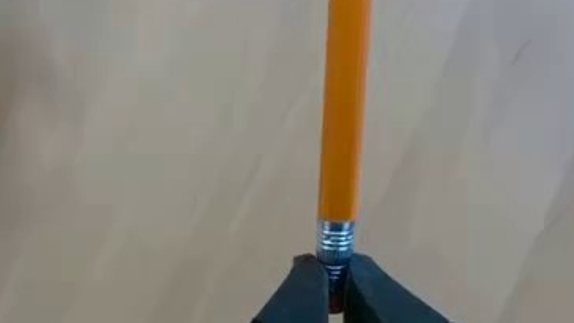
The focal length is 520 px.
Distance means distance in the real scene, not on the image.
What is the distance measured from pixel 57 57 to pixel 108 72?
0.016m

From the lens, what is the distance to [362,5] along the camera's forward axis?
3.73 inches

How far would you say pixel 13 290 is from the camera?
15.1 cm

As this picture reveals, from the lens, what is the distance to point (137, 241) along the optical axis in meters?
0.153

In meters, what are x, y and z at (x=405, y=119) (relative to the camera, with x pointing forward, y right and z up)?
(0.159, 0.036, 0.013)

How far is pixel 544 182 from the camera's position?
15.8 cm

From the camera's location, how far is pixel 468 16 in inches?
6.37

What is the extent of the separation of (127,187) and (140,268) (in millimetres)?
25

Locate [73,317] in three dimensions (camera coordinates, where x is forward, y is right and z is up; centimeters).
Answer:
(15.1, -6.5, -4.7)

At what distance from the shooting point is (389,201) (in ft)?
0.513

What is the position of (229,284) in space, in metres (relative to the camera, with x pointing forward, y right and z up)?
(0.153, -0.018, -0.037)

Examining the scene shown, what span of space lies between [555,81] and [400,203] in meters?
0.061

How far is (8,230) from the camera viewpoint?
15.2 centimetres

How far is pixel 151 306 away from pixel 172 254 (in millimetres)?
17

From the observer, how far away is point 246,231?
0.154 metres

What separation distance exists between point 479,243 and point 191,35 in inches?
4.27

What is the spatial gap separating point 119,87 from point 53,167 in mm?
32

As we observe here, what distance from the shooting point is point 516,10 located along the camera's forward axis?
162 mm
